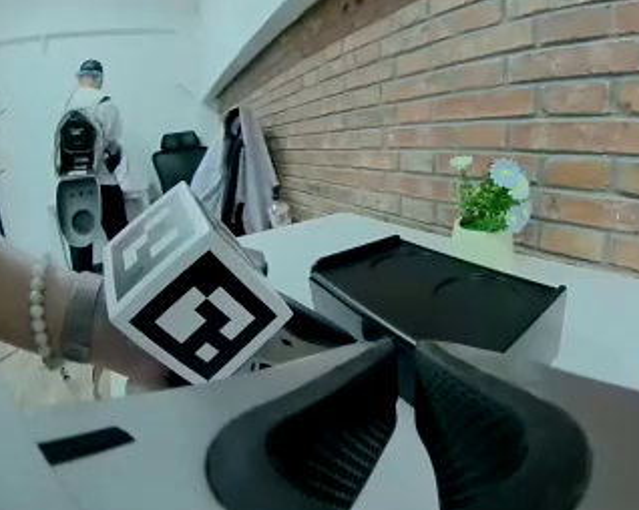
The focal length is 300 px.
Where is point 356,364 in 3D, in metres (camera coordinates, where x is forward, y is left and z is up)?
(0.104, -0.011, -0.038)

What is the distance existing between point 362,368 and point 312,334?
176 mm

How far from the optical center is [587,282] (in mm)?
342

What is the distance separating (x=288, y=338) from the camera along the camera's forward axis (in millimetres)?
217

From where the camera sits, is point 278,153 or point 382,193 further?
point 278,153

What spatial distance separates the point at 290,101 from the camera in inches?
48.27

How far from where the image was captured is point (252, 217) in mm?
1494

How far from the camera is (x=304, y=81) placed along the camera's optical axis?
106.6cm

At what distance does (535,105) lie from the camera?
0.364m

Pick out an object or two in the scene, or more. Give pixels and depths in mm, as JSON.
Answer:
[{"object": "box", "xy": [441, 286], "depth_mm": 296}]

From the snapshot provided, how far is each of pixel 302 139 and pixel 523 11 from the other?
38.28 inches

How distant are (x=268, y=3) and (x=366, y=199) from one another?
82.2 cm

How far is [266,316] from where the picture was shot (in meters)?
0.161

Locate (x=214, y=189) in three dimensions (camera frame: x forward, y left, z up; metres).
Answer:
(1.522, 0.538, 0.310)

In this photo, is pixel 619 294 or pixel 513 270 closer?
pixel 619 294

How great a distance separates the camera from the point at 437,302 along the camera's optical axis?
0.890 ft

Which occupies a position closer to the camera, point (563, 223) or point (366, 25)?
point (563, 223)

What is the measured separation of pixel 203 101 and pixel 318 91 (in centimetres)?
209.6
